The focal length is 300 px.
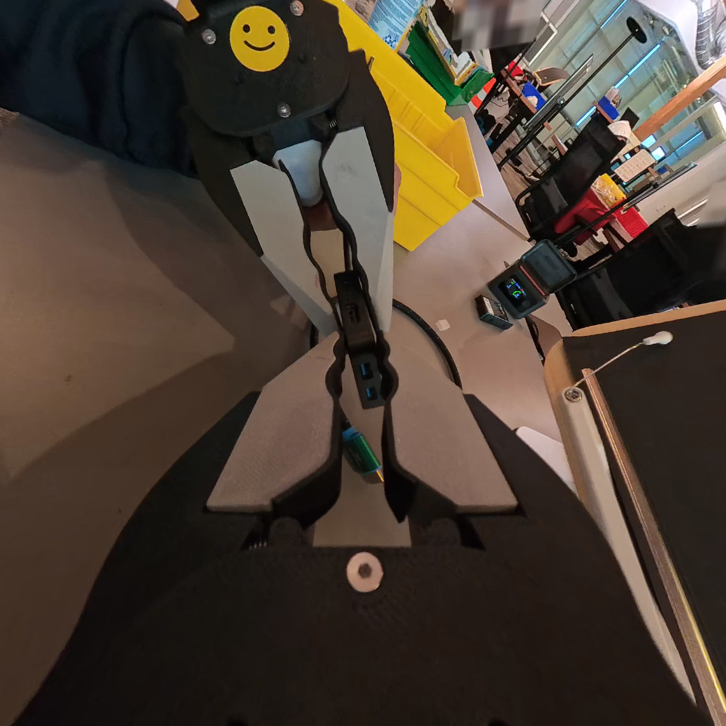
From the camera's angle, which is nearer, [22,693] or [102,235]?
[22,693]

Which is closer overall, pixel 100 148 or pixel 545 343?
pixel 100 148

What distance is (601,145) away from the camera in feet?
6.13

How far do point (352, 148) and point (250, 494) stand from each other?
0.15 m

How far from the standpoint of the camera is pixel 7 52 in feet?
0.58

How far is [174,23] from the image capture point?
7.66 inches

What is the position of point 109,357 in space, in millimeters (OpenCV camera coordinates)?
(-135, -3, 162)

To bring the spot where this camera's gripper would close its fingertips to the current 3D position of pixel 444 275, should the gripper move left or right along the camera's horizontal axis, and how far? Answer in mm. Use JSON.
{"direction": "right", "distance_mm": 111}

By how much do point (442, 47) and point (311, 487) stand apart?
102.6 centimetres

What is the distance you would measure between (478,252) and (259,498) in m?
0.55

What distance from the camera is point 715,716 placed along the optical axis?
0.15m

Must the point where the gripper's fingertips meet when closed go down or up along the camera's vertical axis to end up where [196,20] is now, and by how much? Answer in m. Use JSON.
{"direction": "up", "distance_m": 0.134}

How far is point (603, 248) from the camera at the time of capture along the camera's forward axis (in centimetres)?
241.5

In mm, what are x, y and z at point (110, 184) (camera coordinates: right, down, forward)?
(-172, -121, 207)

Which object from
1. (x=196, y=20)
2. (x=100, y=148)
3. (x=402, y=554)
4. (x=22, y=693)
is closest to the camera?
(x=402, y=554)

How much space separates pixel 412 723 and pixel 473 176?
0.41m

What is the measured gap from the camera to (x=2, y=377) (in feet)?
0.45

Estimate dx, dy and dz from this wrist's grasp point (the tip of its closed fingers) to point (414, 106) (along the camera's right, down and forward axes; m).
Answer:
(0.071, -0.335, 0.262)

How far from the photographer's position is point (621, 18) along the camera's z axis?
4.98m

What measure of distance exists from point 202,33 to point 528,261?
18.64 inches

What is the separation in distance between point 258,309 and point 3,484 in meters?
0.15

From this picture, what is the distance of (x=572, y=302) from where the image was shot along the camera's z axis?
2000mm

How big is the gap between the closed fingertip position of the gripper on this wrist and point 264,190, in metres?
0.08

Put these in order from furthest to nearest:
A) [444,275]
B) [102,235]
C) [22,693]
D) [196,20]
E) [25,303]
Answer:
[444,275] → [102,235] → [25,303] → [196,20] → [22,693]

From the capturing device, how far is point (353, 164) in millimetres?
145

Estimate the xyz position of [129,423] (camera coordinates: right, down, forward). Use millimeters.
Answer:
(-119, 31, 155)
